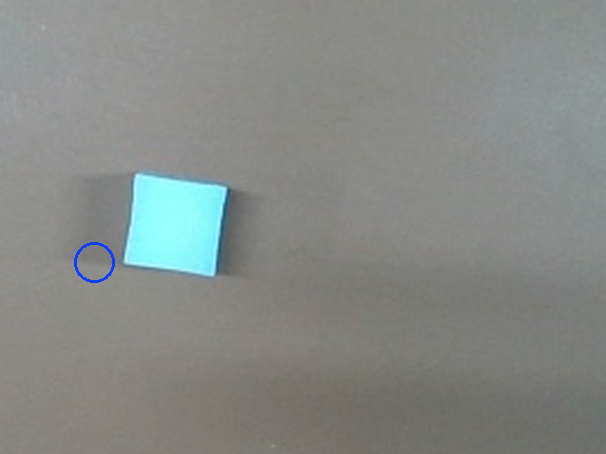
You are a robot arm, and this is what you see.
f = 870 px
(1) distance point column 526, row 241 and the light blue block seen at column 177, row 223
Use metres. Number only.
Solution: 0.260
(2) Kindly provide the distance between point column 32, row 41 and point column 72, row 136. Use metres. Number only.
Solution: 0.073
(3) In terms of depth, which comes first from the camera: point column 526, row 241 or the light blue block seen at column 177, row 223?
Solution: light blue block seen at column 177, row 223
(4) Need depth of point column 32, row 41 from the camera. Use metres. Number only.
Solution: 0.592
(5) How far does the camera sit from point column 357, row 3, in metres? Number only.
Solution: 0.627
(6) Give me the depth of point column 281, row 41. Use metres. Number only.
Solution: 0.621
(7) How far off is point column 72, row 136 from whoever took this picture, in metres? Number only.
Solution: 0.603
